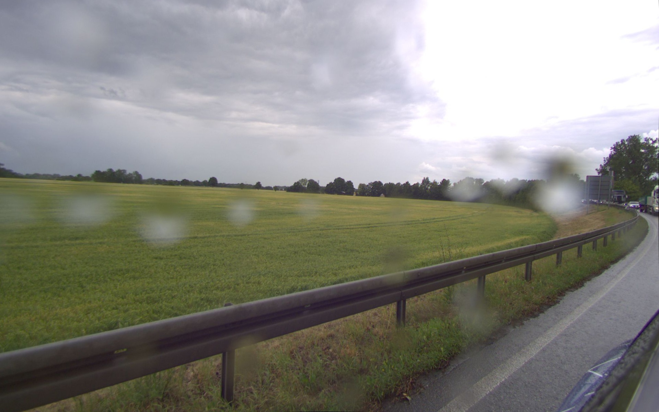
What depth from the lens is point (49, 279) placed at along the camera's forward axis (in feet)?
32.1

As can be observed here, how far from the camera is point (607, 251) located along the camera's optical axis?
31.6 ft

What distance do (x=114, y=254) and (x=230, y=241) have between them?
240 inches

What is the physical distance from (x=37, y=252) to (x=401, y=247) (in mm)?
16709

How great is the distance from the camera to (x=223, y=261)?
13.1m

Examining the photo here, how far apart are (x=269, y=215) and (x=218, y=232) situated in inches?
674

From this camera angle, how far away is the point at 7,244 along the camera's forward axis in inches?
572

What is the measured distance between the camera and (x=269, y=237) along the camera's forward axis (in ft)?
69.5

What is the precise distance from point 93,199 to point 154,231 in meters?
38.6

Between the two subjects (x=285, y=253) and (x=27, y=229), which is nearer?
(x=285, y=253)

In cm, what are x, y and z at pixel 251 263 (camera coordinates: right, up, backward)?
(-284, -228, -1307)

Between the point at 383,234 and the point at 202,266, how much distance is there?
15.7m

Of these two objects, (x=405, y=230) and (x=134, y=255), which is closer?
(x=134, y=255)

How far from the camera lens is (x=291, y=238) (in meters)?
20.9

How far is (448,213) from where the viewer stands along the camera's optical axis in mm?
61781

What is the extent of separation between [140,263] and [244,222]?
17361 mm

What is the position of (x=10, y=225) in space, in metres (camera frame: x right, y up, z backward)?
(-19.18, -1.38, -20.77)

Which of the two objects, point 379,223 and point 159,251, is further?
point 379,223

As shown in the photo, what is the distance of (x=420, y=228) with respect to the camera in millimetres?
31688

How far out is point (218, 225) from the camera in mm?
26208

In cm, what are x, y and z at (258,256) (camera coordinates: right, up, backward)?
(-293, -230, -1502)

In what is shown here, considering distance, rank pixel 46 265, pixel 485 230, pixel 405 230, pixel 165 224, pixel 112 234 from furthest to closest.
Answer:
pixel 485 230 > pixel 405 230 > pixel 165 224 > pixel 112 234 > pixel 46 265

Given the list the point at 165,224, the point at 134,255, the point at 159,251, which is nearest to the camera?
the point at 134,255
